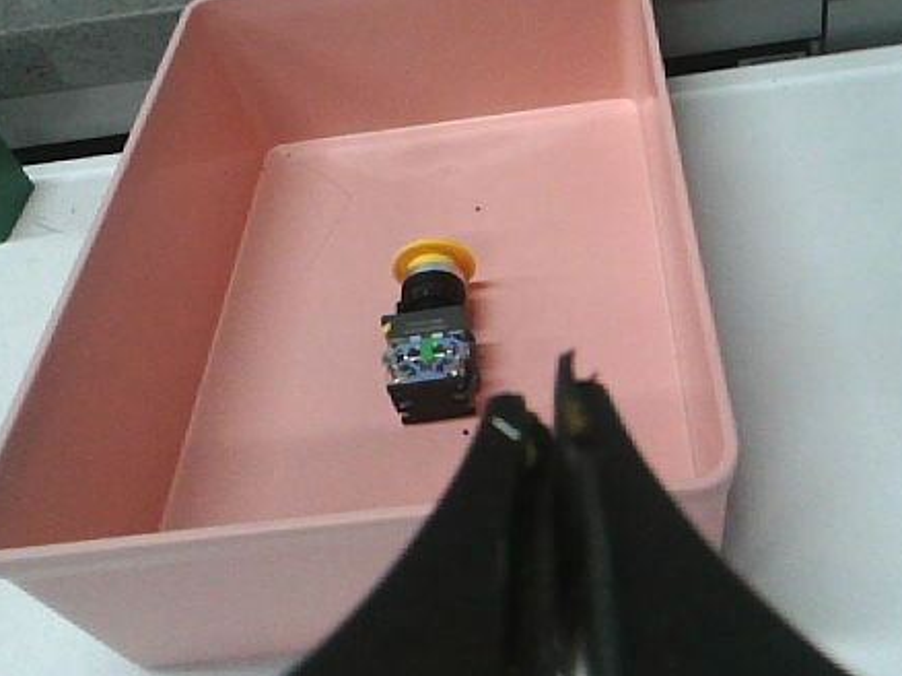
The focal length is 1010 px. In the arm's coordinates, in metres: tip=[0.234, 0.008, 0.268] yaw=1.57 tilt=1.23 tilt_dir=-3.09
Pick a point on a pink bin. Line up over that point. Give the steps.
Pink bin: at (128, 256)
Where the gripper would land: below the picture
Error right in the picture ≈ -0.204 m
Error up in the picture ≈ 0.238 m
Picture right, in the arm's axes = (cos(yaw), sin(yaw)) = (cos(1.57), sin(1.57)) = (0.001, 1.000)
Picture up, in the arm's axes = (-sin(yaw), cos(yaw)) = (-1.000, 0.001)
Move = error right × picture right + error up × picture up = -0.204 × (0.001, 1.000) + 0.238 × (-1.000, 0.001) = (-0.238, -0.204) m
Target = tip + move = (0.234, 0.008) + (-0.238, -0.204) = (-0.004, -0.196) m
Distance to move = √((-0.238)² + (-0.204)²) = 0.313 m
Lined up before the move (within 0.02 m)? 0.313 ≥ 0.02, so no
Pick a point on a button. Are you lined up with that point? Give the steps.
Button: at (431, 330)
Where the gripper would land: below the picture
Error right in the picture ≈ -0.086 m
Error up in the picture ≈ 0.221 m
Picture right, in the arm's axes = (cos(yaw), sin(yaw)) = (cos(1.57), sin(1.57)) = (0.001, 1.000)
Picture up, in the arm's axes = (-sin(yaw), cos(yaw)) = (-1.000, 0.001)
Move = error right × picture right + error up × picture up = -0.086 × (0.001, 1.000) + 0.221 × (-1.000, 0.001) = (-0.221, -0.086) m
Target = tip + move = (0.234, 0.008) + (-0.221, -0.086) = (0.013, -0.078) m
Distance to move = √((-0.221)² + (-0.086)²) = 0.237 m
Lined up (within 0.02 m)? 0.237 ≥ 0.02, so no
